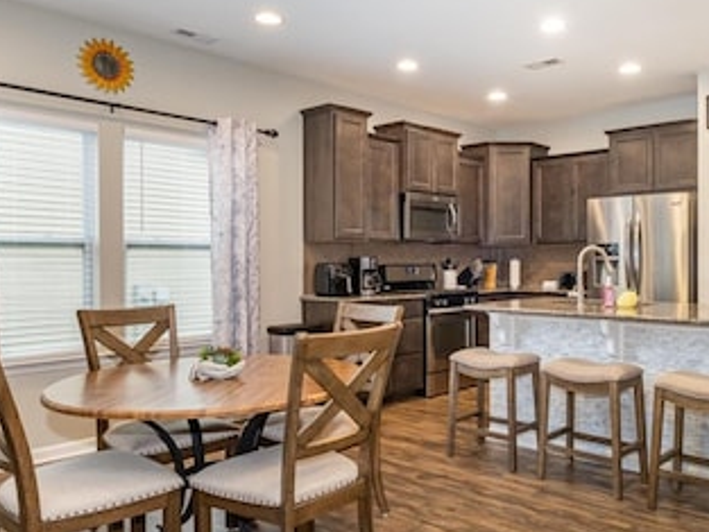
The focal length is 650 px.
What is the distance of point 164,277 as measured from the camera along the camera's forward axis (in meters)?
4.91

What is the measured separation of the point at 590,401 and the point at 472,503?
1076 mm

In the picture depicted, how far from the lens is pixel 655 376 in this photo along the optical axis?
346 cm

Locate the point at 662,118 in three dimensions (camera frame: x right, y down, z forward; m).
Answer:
(3.10, -1.48, 6.09)

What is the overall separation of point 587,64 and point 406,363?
2939 millimetres

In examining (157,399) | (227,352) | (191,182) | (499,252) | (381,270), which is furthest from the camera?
(499,252)

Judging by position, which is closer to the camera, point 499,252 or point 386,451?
point 386,451

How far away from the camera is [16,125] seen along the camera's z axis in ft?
14.1

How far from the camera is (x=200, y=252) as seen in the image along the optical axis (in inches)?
201

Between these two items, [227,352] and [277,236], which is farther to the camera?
[277,236]

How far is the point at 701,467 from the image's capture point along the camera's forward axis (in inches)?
129

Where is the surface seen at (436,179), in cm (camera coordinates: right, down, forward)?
(83, -84, 627)

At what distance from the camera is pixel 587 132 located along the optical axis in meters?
6.83

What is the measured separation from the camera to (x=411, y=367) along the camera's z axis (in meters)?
5.72

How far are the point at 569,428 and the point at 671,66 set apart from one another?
10.3 feet

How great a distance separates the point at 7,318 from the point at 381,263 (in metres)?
3.08

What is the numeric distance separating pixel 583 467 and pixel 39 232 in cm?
362

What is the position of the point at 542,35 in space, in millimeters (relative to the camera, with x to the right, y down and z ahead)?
(1325, -1609, 4357)

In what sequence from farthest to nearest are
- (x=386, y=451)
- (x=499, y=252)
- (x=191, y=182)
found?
(x=499, y=252) > (x=191, y=182) > (x=386, y=451)

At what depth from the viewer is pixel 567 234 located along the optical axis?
6587 mm

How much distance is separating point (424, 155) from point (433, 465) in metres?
3.24

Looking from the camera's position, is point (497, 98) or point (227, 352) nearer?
point (227, 352)

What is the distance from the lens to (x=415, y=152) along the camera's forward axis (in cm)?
610
